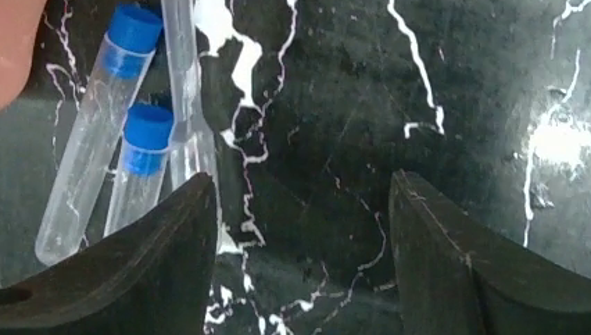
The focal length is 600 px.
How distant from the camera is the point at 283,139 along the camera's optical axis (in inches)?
6.41

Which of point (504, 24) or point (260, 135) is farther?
point (260, 135)

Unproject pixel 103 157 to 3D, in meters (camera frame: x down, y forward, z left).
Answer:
(-0.003, 0.176, 0.055)

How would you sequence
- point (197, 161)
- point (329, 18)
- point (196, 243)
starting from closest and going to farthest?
point (196, 243), point (329, 18), point (197, 161)

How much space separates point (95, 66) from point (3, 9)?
32 millimetres

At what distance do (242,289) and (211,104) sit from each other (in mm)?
57

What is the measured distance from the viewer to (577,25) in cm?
13.5

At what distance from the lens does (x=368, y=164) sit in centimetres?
16.0

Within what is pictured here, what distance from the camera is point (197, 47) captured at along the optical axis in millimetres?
159

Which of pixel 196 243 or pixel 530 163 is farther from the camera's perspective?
pixel 530 163

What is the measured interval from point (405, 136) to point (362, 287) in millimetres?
46

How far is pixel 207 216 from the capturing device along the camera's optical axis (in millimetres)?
139

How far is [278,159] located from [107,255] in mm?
76

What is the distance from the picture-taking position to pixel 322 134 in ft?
0.524

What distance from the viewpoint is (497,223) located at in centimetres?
15.7

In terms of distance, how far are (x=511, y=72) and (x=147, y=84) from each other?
0.316ft

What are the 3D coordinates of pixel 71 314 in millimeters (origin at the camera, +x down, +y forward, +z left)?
(16, 67, 24)

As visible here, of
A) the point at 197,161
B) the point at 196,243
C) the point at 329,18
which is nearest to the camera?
the point at 196,243

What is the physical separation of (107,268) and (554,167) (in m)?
0.110

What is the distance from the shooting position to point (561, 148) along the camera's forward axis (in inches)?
5.75

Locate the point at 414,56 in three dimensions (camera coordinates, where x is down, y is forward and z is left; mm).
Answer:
(-28, 147, -29)

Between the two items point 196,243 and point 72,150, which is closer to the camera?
point 196,243

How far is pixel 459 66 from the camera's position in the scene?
0.145 m
